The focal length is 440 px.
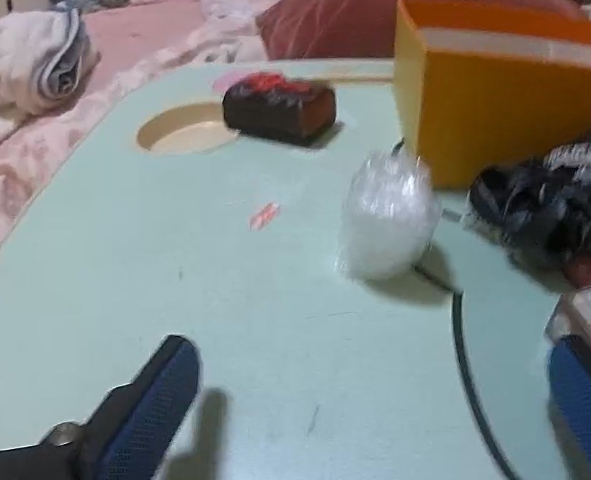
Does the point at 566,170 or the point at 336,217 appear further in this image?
the point at 336,217

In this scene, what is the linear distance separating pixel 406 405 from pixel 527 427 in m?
0.037

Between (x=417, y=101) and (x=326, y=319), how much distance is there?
0.099m

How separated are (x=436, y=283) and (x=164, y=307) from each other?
0.100m

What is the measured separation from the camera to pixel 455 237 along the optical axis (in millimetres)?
173

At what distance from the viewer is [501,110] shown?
0.161m

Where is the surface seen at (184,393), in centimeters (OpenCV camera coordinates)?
(-2.9, 3.9, 10.7)

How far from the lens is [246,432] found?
118mm

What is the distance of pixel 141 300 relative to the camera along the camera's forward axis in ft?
0.527

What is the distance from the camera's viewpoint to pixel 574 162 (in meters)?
0.141

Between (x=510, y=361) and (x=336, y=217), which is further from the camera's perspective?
(x=336, y=217)

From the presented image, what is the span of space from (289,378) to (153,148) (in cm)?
19.3

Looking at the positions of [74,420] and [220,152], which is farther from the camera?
[220,152]

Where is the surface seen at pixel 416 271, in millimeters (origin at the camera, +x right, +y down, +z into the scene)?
(45, 12, 161)

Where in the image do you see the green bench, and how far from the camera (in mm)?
(230,301), 158 mm

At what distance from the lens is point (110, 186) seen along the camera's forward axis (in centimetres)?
22.3

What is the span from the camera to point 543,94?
0.499 feet

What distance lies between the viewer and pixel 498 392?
117 millimetres
